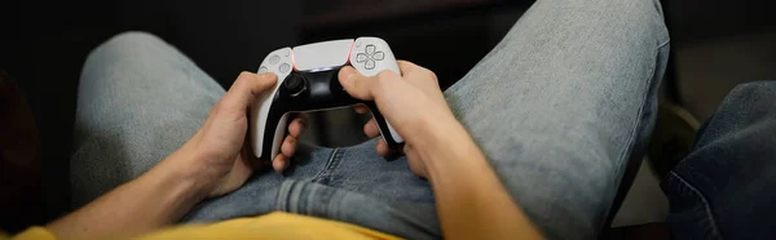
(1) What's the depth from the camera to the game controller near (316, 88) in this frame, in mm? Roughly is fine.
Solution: 902 millimetres
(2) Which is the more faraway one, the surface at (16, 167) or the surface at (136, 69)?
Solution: the surface at (136, 69)
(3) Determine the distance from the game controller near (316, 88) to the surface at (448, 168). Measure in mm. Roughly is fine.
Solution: 188 millimetres
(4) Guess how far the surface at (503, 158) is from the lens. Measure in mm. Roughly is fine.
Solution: 814 millimetres
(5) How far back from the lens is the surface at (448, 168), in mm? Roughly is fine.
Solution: 785 millimetres
